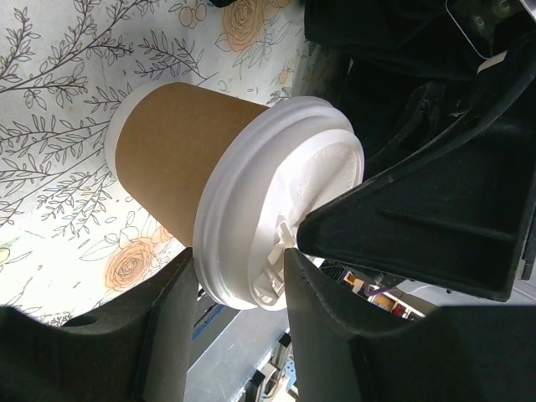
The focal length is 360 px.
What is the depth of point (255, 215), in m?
0.12
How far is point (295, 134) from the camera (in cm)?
12.6
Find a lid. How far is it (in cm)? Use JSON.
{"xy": [291, 162], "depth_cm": 12.6}
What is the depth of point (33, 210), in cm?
16.0
